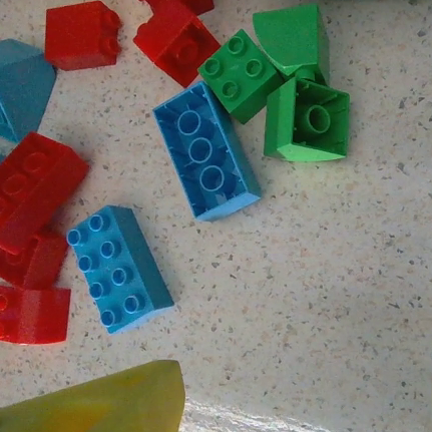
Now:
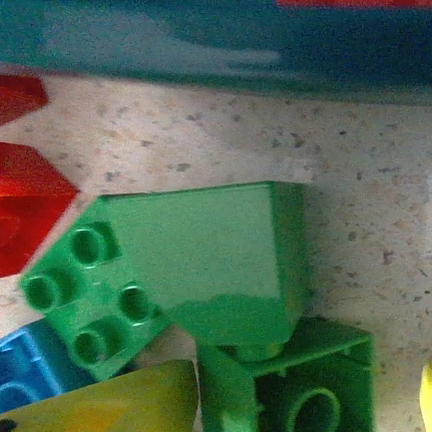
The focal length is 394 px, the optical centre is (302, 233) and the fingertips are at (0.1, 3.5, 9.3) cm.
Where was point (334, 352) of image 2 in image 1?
[329, 90]
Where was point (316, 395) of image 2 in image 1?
[318, 108]
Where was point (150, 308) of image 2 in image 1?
[259, 69]
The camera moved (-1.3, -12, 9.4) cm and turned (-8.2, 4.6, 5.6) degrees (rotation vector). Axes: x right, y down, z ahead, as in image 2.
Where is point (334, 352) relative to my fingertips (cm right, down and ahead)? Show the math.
Same point in image 1: (329, 90)
Lens distortion: small
With the camera's turn undone = (329, 90) rotated by (8.2, -4.6, -5.6) degrees = (280, 22)
Disparity in y = 22 - 352 = -330 px
Pixels from centre = 22 - 233 = -211 px
Depth = (focal length · move down - pixels from centre · move ahead) / disparity = (394 · (-12) - (-211) · 9.4) / (-330) = (-4728 - (-1983.4)) / (-330) = -2744.6 / (-330) = 8.3 cm
Right of the camera = (x - centre x) · depth / focal length = (334 - 302) · 8.3 / 394 = 0.7 cm
Down from the camera = (y - centre y) · depth / focal length = (352 - 233) · 8.3 / 394 = 2.5 cm
From the fingertips = (right, down, depth) - fingertips = (0.7, 2.5, 8.3) - (0.1, 3.5, 9.3) = (0.6, -1.0, -1.0) cm
Between the fingers? maybe
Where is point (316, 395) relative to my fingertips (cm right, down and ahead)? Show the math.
Same point in image 1: (318, 108)
Lens distortion: small
With the camera's turn undone = (318, 108) rotated by (8.2, -4.6, -5.6) degrees = (270, 43)
Disparity in y = 43 - 395 = -352 px
Pixels from centre = 43 - 233 = -190 px
Depth = (focal length · move down - pixels from centre · move ahead) / disparity = (394 · (-12) - (-190) · 9.4) / (-352) = (-4728 - (-1786)) / (-352) = -2942 / (-352) = 8.4 cm
Right of the camera = (x - centre x) · depth / focal length = (316 - 302) · 8.4 / 394 = 0.3 cm
Down from the camera = (y - centre y) · depth / focal length = (395 - 233) · 8.4 / 394 = 3.5 cm
From the fingertips = (right, down, depth) - fingertips = (0.3, 3.5, 8.4) - (0.1, 3.5, 9.3) = (0.2, 0.0, -0.9) cm
Between the fingers? yes
